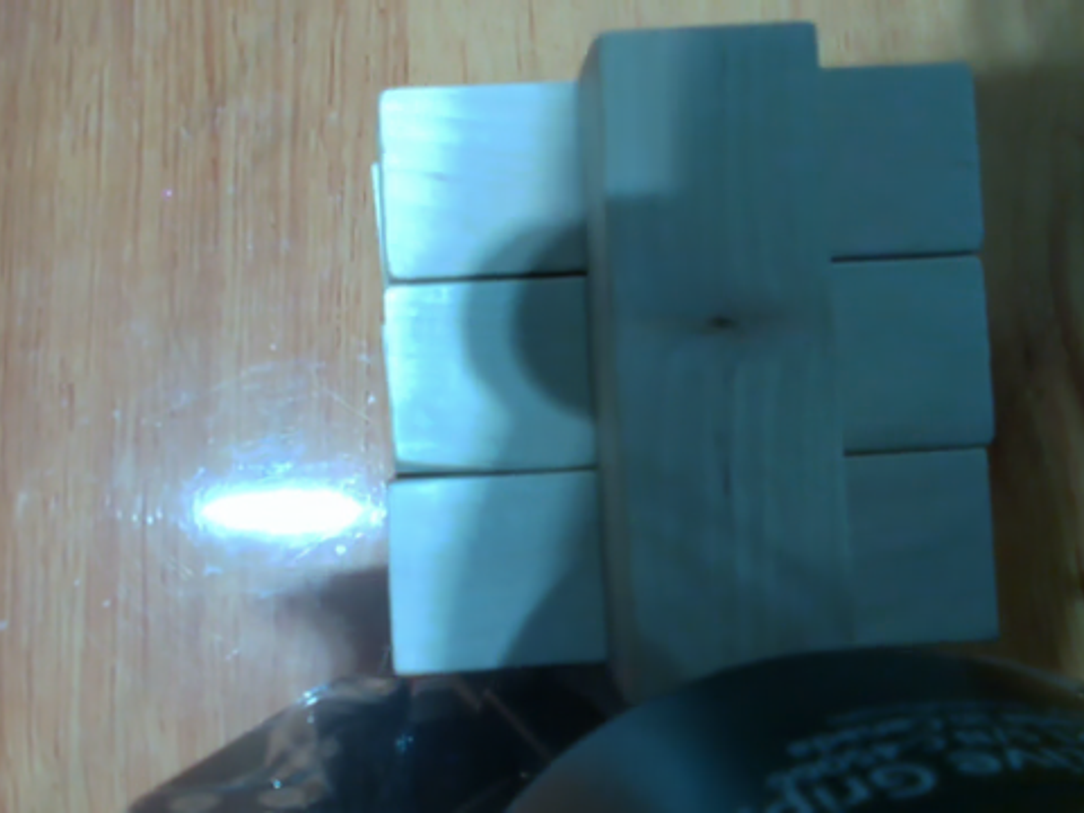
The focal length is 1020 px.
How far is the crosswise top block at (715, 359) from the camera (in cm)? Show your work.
Physical span ≈ 2.7 cm
Edge pixels: (594, 367), (833, 353)
Span in the image = √((833 − 594)² + (367 − 353)²) = 239 px
Depth = focal length × physical span ÷ span in the image = 1020 × 2.7 ÷ 239 = 11.5 cm
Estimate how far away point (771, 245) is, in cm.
11.9
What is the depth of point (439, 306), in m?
0.133
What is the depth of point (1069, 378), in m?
0.247
